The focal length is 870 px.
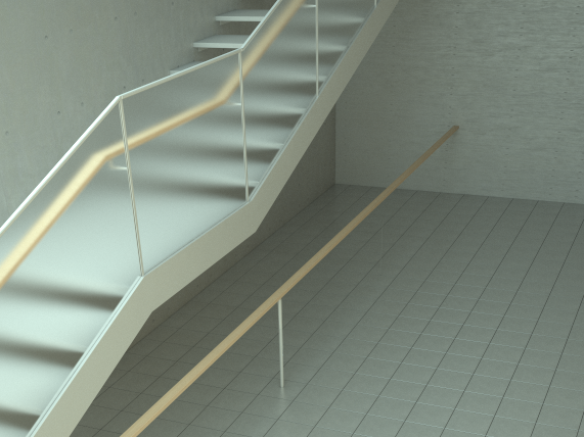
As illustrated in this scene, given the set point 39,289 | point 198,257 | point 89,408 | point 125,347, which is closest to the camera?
point 39,289

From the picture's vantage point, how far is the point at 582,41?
1147 cm

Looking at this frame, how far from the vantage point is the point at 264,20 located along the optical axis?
6.80 m

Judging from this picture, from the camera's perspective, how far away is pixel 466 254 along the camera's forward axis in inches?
407

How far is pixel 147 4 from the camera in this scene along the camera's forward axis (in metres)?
8.29

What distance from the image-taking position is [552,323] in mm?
8533

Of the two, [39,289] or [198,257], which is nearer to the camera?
[39,289]

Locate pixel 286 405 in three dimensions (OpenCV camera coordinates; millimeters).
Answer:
(-35, 1496, 7146)

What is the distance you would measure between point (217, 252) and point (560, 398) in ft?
10.2

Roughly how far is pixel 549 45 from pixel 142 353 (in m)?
6.44

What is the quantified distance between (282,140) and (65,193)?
284 centimetres

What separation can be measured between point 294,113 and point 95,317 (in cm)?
301

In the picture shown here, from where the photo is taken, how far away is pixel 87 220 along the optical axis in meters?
4.89

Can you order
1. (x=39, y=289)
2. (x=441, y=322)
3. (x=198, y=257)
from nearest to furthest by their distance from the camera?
(x=39, y=289)
(x=198, y=257)
(x=441, y=322)

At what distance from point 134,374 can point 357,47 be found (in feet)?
11.5

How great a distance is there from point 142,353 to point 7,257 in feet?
13.1

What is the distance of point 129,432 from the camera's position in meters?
5.18

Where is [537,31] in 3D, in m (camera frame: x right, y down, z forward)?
(2.89, -2.07, 11.63)

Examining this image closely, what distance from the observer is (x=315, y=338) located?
836cm

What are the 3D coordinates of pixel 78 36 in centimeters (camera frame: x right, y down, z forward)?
(-164, -132, 738)

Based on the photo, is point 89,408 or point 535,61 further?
point 535,61

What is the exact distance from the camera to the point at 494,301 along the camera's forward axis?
906 centimetres
